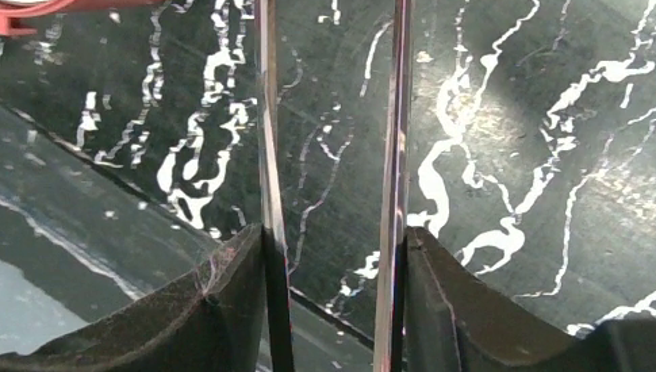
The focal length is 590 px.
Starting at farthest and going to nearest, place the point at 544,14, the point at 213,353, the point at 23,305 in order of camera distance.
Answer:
the point at 23,305 → the point at 544,14 → the point at 213,353

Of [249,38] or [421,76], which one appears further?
[249,38]

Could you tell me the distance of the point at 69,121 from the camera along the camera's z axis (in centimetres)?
39.0

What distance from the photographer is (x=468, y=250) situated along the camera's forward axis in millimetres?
310

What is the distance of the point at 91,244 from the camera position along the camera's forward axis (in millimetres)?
420

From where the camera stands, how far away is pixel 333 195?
331mm

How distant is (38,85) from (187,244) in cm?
14.2

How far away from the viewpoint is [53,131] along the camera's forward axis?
15.66 inches

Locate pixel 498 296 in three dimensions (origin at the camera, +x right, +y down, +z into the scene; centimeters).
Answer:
(2.8, 1.8, 9.4)

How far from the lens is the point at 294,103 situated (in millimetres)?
322

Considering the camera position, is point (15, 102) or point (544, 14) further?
point (15, 102)

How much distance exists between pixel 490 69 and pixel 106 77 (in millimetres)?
233

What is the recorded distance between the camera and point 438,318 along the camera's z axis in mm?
84

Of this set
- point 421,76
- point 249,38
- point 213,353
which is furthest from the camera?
point 249,38

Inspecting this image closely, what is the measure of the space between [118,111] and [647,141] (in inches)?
11.79

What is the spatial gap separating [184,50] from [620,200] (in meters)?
0.246

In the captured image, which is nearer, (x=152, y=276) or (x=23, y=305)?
(x=152, y=276)

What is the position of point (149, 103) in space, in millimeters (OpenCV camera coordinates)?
(-107, -50, 360)

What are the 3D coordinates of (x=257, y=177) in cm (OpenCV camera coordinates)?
(-4.0, -0.5, 34.7)

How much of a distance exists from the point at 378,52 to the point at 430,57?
27 millimetres

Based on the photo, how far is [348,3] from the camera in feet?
0.959

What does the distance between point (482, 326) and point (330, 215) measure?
0.256 meters

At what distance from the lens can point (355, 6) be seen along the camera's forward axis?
291 millimetres
